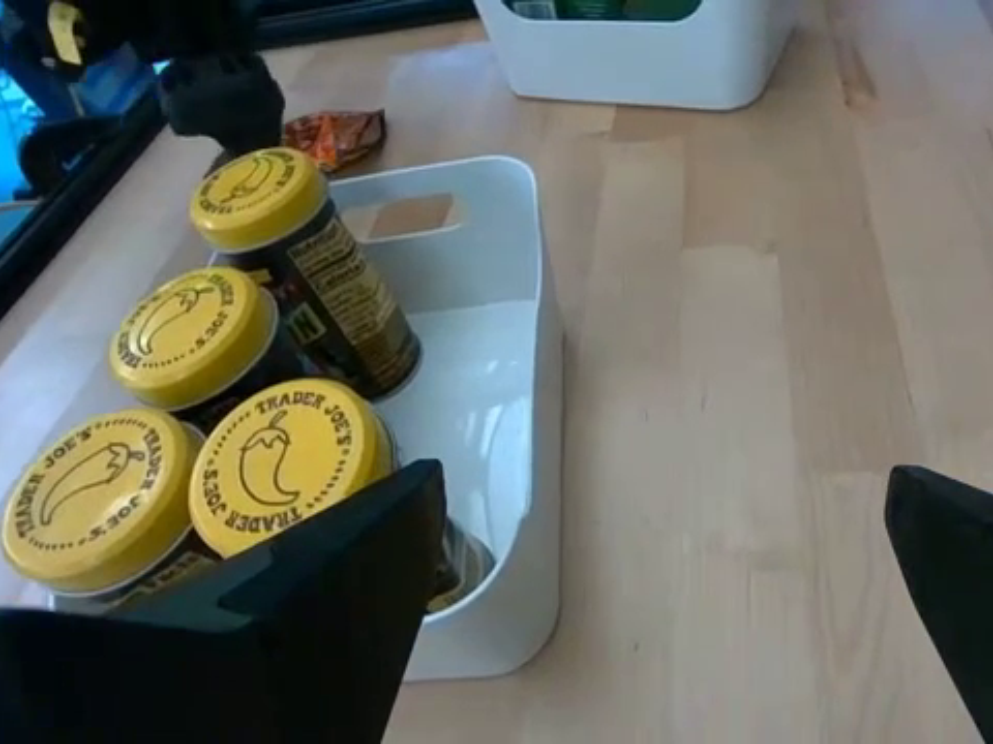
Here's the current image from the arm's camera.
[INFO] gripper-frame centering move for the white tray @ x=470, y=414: left by 0.064m, down by 0.062m
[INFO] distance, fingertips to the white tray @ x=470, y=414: 0.200m
